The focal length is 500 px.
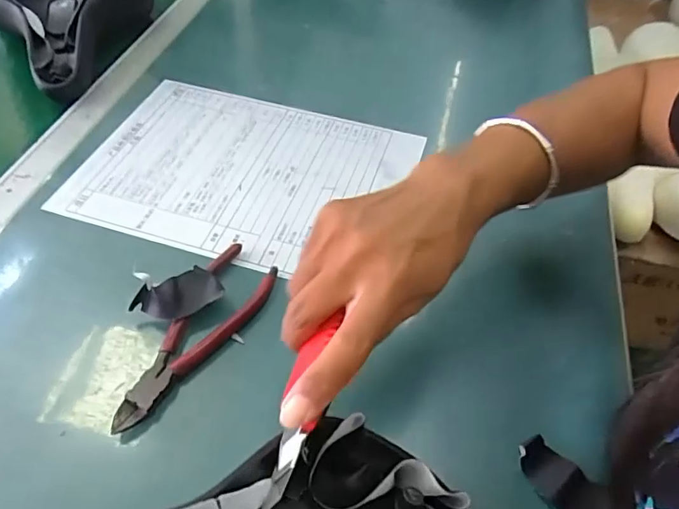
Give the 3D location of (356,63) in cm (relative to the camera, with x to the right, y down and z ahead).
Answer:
(2.7, -29.6, 77.6)

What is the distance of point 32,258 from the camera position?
39.4 centimetres

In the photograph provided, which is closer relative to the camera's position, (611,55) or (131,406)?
(131,406)

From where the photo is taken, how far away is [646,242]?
2.239ft

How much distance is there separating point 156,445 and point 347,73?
2.086 ft

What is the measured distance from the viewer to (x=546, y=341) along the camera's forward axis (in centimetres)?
37.0

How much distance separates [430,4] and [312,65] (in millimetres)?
194

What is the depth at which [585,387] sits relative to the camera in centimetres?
34.2

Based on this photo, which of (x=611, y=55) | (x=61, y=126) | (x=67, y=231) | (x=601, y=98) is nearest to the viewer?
(x=601, y=98)

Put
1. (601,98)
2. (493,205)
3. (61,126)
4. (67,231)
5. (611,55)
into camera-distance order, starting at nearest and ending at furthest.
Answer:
(493,205) → (601,98) → (67,231) → (61,126) → (611,55)

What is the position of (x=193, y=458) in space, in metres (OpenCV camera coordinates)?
(-0.090, 0.125, 0.308)

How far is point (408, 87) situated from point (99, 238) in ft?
1.835

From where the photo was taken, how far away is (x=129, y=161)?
1.547ft

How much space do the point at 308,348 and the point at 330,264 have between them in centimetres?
4.3

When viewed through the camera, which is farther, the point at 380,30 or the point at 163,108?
the point at 380,30

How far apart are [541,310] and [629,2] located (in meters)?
1.026

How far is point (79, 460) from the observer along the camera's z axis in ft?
0.987

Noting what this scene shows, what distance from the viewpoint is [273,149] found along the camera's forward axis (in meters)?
0.486

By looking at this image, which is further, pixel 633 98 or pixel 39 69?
pixel 39 69

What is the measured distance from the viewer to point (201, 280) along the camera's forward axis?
365 mm

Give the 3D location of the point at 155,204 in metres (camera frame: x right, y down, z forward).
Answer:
(-0.161, -0.044, 0.439)

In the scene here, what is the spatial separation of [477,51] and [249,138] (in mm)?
386

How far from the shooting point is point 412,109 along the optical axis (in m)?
0.833
